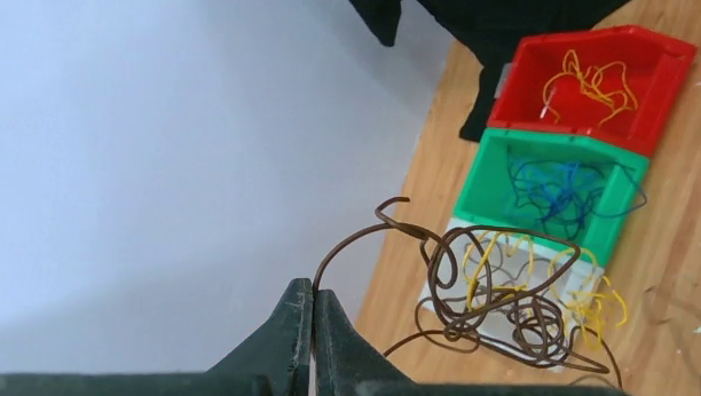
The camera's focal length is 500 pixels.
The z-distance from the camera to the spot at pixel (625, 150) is 52.8 centimeters.
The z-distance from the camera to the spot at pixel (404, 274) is 79.3 centimeters.
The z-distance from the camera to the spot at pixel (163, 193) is 64.6 centimeters.
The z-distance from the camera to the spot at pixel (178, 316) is 67.9 centimeters.
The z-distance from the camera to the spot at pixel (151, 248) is 64.7 centimeters.
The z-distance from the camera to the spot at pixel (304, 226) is 77.1 centimeters.
